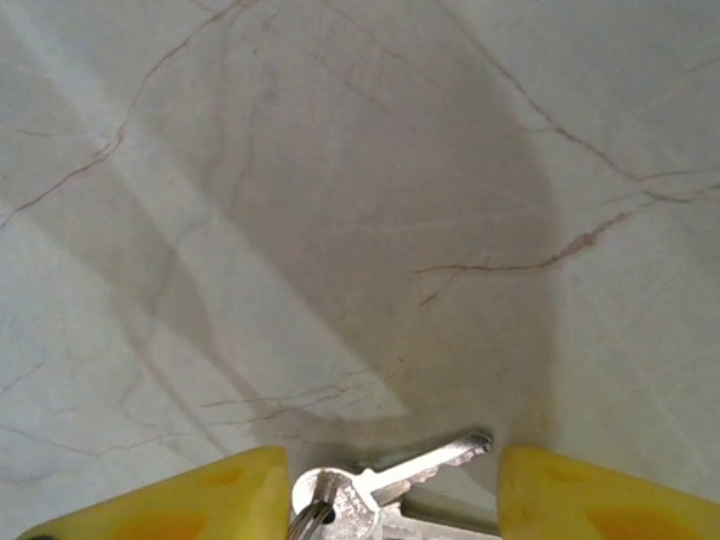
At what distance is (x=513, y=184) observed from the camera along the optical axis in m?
0.074

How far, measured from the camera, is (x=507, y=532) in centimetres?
8.6

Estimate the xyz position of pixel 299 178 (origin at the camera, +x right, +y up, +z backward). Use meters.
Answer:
(-0.009, 0.014, -0.084)

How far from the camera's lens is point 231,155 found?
87mm

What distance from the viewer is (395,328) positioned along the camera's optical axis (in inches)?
3.47

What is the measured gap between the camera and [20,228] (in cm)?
10.8

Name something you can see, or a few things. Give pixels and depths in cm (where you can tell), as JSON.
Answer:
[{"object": "key", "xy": [412, 467], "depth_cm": 9.6}, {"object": "ring", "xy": [308, 532]}]

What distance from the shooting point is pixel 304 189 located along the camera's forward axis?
0.085 metres

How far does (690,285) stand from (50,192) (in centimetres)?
10.4

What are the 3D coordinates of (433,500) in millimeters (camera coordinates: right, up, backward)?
(13, -41, -99)

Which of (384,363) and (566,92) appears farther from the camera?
(384,363)

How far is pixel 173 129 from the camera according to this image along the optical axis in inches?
3.48

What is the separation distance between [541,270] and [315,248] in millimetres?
34

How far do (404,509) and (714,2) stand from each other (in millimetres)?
90

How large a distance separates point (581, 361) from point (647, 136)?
32mm

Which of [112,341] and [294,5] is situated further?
[112,341]

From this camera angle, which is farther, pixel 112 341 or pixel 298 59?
pixel 112 341

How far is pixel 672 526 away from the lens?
6.6 cm
